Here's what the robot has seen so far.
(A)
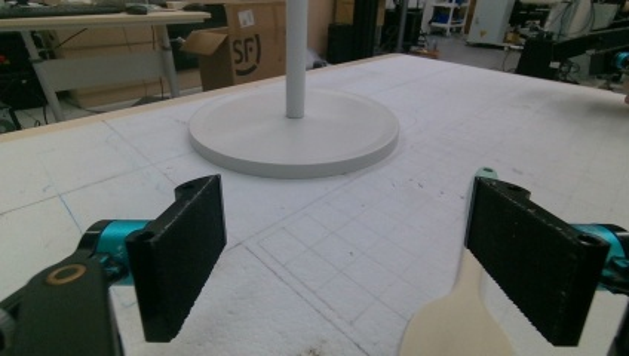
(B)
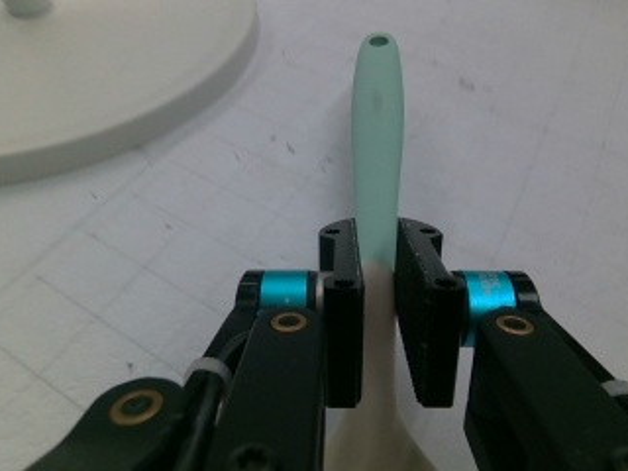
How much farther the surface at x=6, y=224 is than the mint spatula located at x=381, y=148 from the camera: 0.03 meters.
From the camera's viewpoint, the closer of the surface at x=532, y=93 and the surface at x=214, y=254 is the surface at x=214, y=254.
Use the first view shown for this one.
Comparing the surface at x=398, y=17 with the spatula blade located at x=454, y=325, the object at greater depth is the surface at x=398, y=17.
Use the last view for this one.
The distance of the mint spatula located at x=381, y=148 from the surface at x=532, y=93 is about 0.13 meters.
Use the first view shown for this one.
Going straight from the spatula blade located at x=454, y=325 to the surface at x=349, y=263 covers 0.06 meters.
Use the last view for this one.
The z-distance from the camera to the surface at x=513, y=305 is 0.08 meters.
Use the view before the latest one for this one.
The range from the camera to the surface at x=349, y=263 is 0.18 meters.
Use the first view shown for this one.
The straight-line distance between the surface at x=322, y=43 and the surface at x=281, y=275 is 3.59 meters.
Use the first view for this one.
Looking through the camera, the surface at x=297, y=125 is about 0.31 meters away.
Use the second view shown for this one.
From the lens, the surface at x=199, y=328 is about 0.13 meters away.
